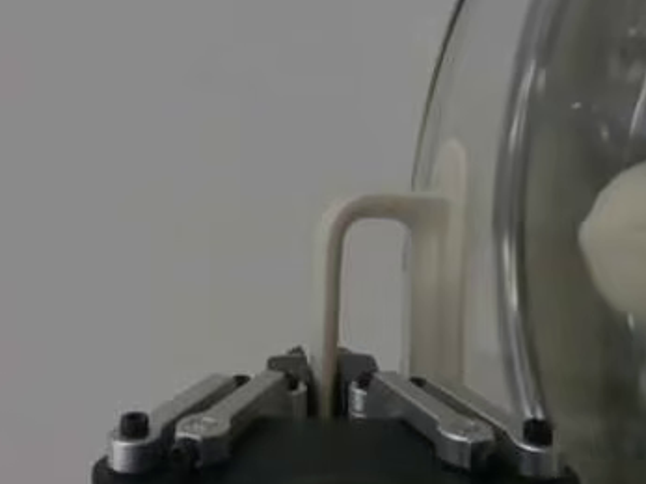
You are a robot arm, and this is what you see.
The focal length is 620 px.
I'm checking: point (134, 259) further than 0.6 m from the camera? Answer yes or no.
no

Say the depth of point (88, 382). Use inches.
19.7 in

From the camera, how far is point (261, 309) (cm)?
51.5 cm

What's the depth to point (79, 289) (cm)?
50.3 cm

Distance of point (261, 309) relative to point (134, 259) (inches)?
4.5 in

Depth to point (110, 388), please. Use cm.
50.1 cm

